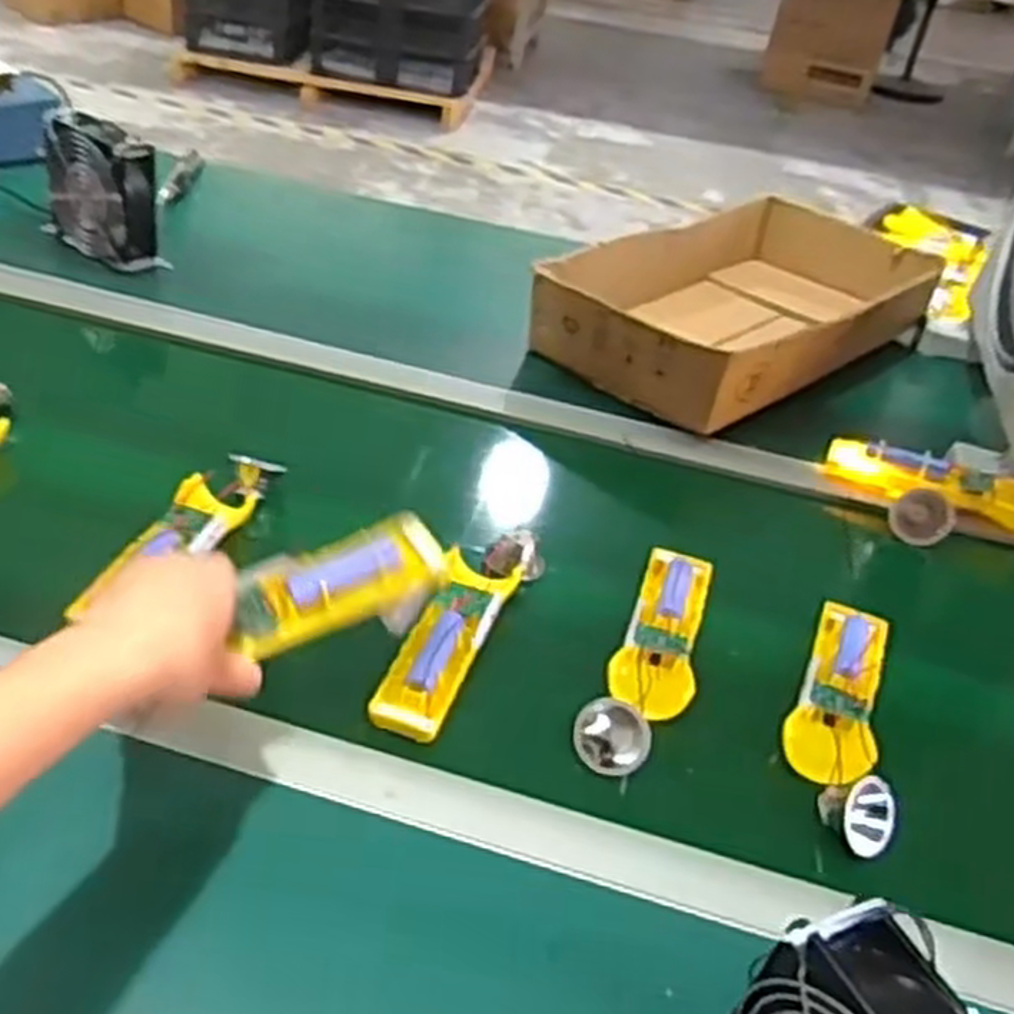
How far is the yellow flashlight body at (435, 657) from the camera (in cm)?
69.8
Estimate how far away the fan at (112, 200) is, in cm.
105.6
